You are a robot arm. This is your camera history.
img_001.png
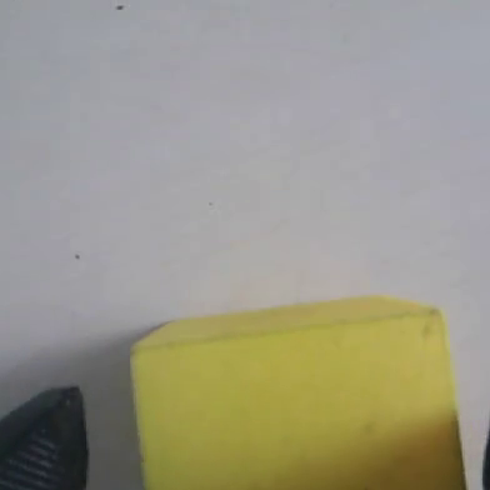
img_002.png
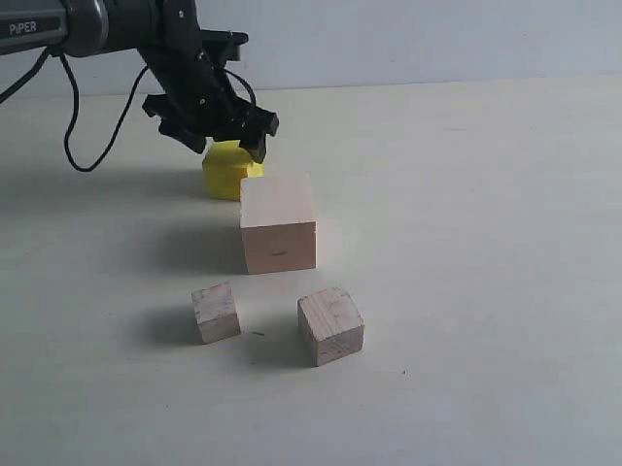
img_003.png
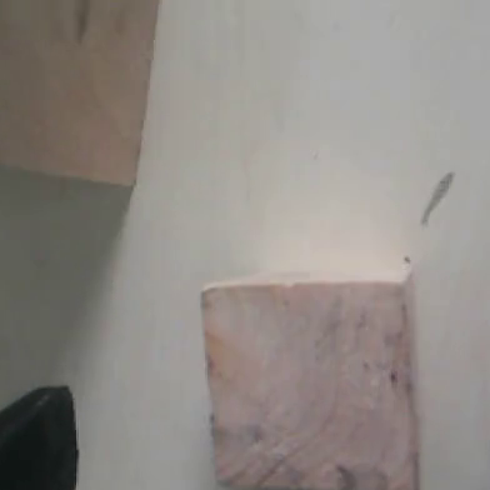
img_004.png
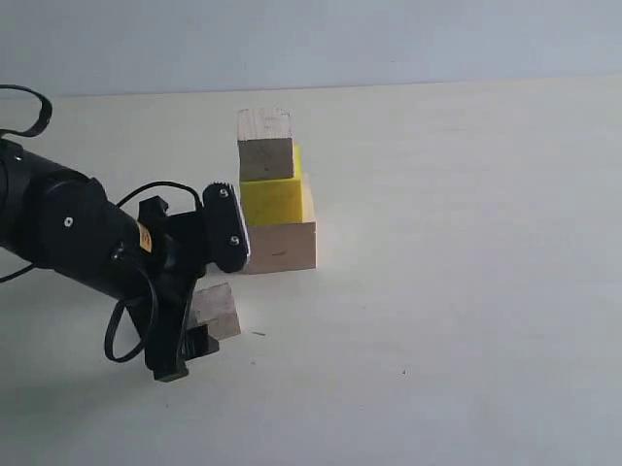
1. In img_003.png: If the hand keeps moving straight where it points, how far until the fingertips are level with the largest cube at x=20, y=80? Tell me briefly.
Roughly 0.7 in ahead of the tips.
